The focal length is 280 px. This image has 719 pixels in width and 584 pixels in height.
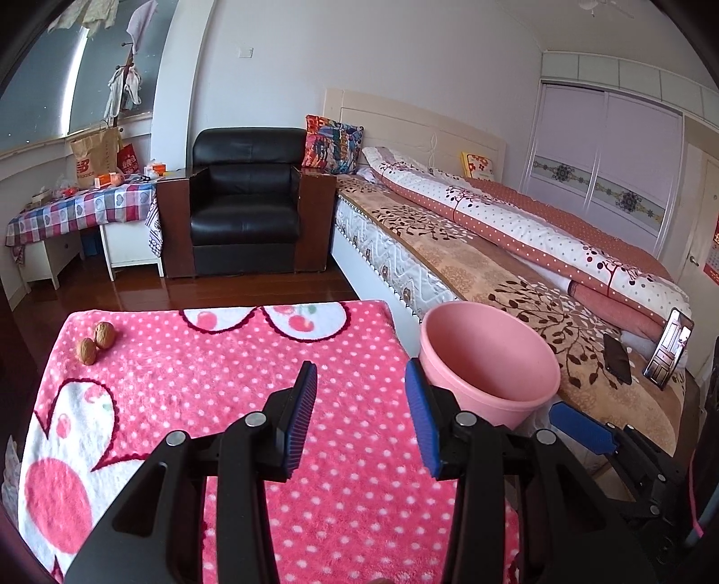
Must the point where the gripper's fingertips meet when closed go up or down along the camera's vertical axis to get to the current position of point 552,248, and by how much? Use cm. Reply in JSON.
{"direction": "up", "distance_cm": 16.0}

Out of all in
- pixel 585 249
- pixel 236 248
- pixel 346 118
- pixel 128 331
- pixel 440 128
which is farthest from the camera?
pixel 440 128

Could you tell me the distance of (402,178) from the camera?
1260mm

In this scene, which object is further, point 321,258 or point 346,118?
point 346,118

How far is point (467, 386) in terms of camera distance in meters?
0.273

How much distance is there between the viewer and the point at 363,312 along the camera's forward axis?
407 mm

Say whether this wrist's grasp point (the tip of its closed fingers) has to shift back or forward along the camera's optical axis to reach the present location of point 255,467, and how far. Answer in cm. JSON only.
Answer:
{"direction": "back", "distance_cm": 7.1}

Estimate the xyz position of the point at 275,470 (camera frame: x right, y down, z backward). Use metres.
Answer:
(-0.024, 0.049, -0.064)

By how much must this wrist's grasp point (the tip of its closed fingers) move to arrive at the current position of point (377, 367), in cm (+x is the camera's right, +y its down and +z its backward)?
(2.1, 5.2, -19.8)

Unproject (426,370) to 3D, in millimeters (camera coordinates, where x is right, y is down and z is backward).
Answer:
(84, 96, -340)

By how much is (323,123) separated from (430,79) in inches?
41.11

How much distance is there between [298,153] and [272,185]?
26.8 centimetres

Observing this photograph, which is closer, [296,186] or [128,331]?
[128,331]

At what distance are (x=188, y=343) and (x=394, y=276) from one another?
68.9 centimetres

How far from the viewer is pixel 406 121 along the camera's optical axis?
1.759 metres

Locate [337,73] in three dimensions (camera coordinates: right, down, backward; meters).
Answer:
(-0.163, -1.575, -1.485)

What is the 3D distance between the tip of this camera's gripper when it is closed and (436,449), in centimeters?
6.6

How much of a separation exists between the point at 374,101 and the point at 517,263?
1.625 m

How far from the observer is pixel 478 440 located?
0.067 metres

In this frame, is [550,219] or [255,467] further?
[550,219]

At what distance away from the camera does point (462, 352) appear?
1.545 feet

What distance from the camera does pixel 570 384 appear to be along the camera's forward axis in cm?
34.4

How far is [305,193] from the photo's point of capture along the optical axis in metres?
1.259

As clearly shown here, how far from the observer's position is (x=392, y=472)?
21.5 centimetres

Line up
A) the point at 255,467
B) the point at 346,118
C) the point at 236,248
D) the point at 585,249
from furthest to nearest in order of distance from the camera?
the point at 346,118 > the point at 236,248 > the point at 585,249 > the point at 255,467

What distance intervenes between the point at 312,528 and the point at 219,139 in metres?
1.896

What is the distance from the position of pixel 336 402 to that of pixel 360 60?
2.176 meters
